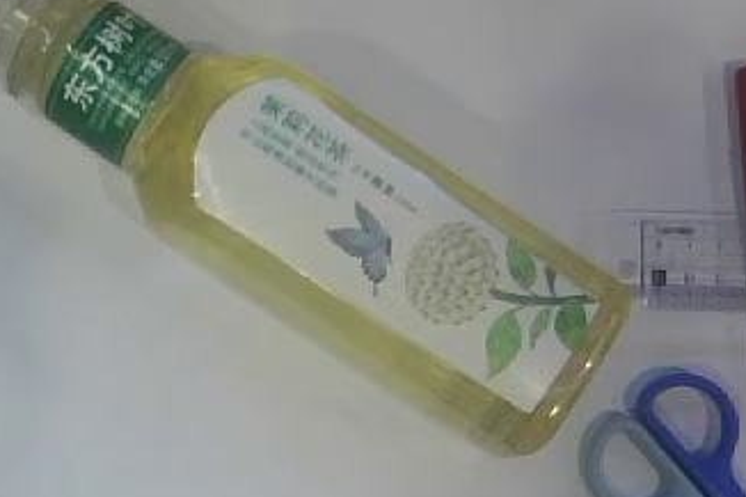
From the image, the width of the bottle label located at (287, 172) is estimated at 4.1 centimetres.
A ruler laid along the bottle label located at (287, 172) would read about 11.8 centimetres.
